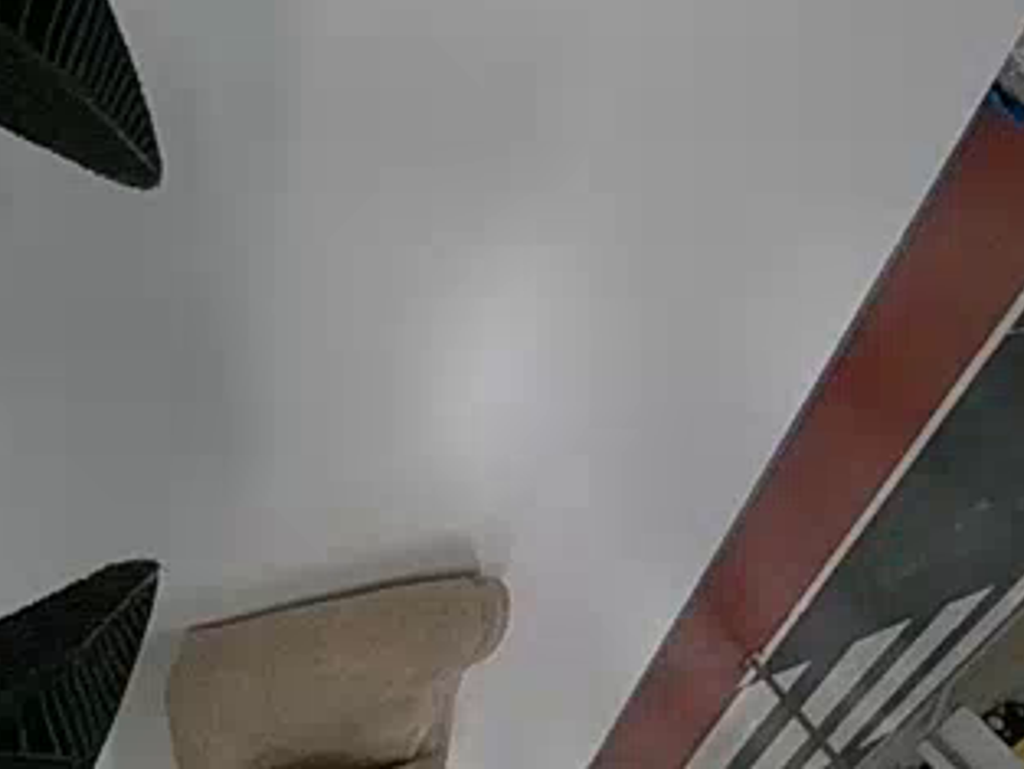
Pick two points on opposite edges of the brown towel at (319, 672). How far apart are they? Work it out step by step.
Actual size ≈ 15.8 cm
Edge pixels: (175, 672), (462, 672)
Size in the image = 462 - 175 = 287 px
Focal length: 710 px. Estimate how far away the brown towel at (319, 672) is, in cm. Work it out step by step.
Depth = focal length * actual size / size in the image = 710 * 15.8 / 287 = 39.1 cm
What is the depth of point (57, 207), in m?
0.207
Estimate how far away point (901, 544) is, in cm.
327.6
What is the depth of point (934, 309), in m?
2.180
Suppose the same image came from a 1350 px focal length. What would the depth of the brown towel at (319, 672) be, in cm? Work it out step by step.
Depth = focal length * actual size / size in the image = 1350 * 15.8 / 287 = 74.3 cm
